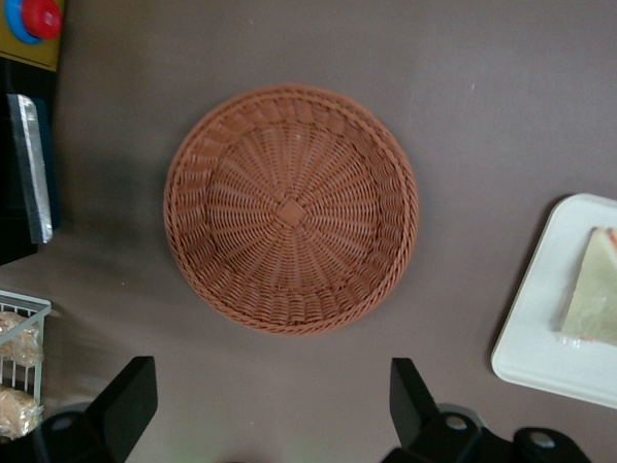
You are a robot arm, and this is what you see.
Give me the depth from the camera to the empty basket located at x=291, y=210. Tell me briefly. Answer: About 50.3 cm from the camera.
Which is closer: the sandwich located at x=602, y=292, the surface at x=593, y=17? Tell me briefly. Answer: I'd say the surface at x=593, y=17.
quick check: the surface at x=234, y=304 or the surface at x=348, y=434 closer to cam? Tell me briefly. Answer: The nearer one is the surface at x=234, y=304.
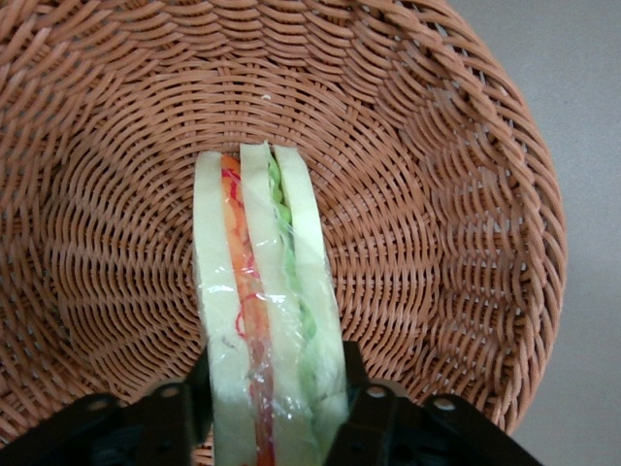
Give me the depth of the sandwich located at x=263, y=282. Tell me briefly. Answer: About 13.5 cm from the camera.
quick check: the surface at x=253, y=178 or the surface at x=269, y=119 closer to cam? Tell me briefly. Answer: The nearer one is the surface at x=253, y=178.
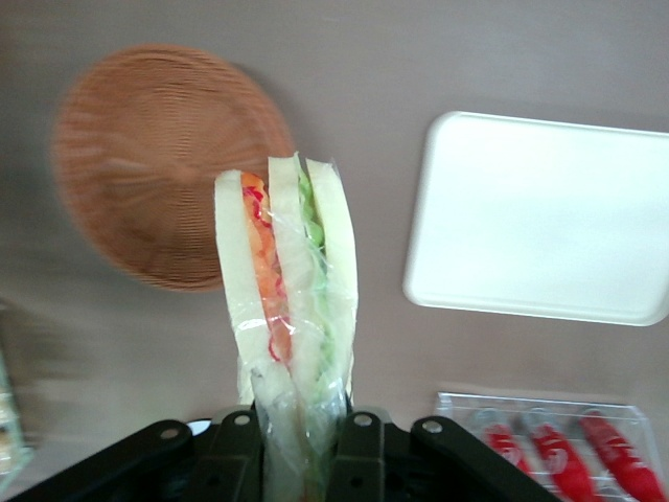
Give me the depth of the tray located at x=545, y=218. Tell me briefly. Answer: About 54.3 cm from the camera.
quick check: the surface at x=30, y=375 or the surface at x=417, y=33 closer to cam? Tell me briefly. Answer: The nearer one is the surface at x=417, y=33.
